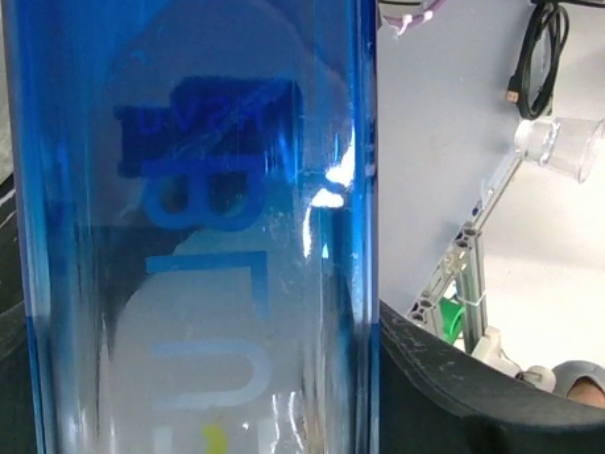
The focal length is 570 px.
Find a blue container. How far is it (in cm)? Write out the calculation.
Location: (191, 3)
Endpoints: (20, 214), (373, 213)
Apparent span = √((373 − 20)² + (214 − 213)²) = 353 px
Physical span ≈ 5.8 cm
Distance from the camera = focal length × physical span ÷ apparent span = 570 × 5.8 ÷ 353 = 9.4 cm
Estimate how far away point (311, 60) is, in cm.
9.0
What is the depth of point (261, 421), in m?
0.097
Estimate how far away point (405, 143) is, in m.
0.548
